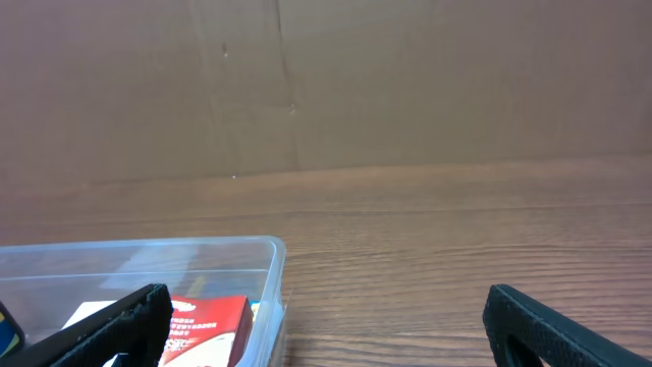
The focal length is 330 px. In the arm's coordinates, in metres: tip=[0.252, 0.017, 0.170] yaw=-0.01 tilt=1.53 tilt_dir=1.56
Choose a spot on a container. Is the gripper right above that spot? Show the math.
Container: at (57, 275)
Where the gripper would land: below the picture
Offset right in the picture ~ -0.262 m
Offset up in the picture ~ 0.165 m
Picture right, in the arm's axes = (cos(yaw), sin(yaw)) = (cos(-0.01), sin(-0.01)) = (1.000, -0.010)
Picture up, in the arm's axes = (-sin(yaw), cos(yaw)) = (0.010, 1.000)
Move = offset right * picture right + offset up * picture up = -0.262 * (1.000, -0.010) + 0.165 * (0.010, 1.000) = (-0.260, 0.168) m
New position = tip + move = (0.252, 0.017) + (-0.260, 0.168) = (-0.008, 0.185) m
Distance to move = sqrt((-0.260)**2 + 0.168**2) = 0.310 m
Lined up (within 0.02 m)? 0.310 >= 0.02, so no
